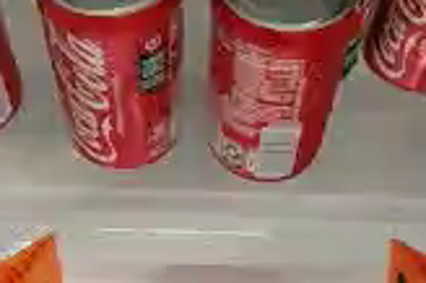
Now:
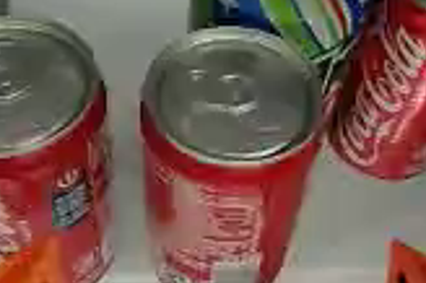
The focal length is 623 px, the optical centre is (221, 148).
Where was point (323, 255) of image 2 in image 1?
[354, 148]
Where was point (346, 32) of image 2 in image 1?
out of view
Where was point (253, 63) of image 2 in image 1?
out of view
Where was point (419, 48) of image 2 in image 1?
out of view
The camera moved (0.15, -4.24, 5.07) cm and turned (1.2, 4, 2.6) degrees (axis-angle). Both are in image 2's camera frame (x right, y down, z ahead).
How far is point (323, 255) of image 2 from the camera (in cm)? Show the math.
Same point in image 1: (354, 148)
Lens distortion: small
With the camera's turn undone = (354, 148) rotated by (-1.2, -4, -2.6) degrees = (309, 156)
Parallax in y = 156 − 255 = -99 px
Pixels from centre = 156 − 148 = 8 px
Depth = (focal length × move down − pixels from centre × move ahead) / parallax = (623 × (-4.24) − 8 × 5.07) / (-99) = (-2641.52 − 40.56) / (-99) = -2682.08 / (-99) = 27.1 cm
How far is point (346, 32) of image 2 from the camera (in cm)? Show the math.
Same point in image 1: out of view, so can't triangulate
Depth by eye ≈ 21.5 cm
